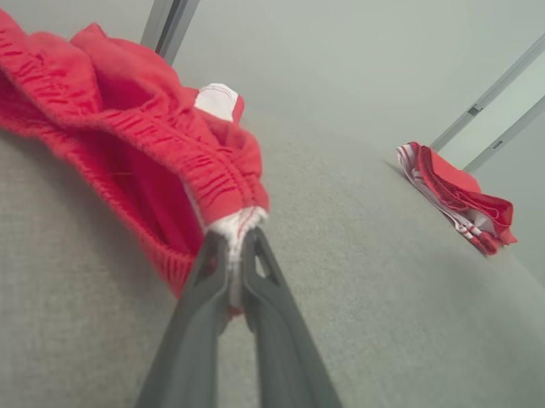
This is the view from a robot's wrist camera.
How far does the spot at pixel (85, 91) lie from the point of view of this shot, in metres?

That's 0.135 metres.

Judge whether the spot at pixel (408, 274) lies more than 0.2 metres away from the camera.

Yes.

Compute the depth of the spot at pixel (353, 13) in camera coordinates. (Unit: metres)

Estimated at 0.684 metres.

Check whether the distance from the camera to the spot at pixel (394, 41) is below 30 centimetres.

No.

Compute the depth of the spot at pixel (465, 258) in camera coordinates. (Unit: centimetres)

That's 36.6 centimetres.

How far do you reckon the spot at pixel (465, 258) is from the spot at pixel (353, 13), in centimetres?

That's roughly 54.6 centimetres.

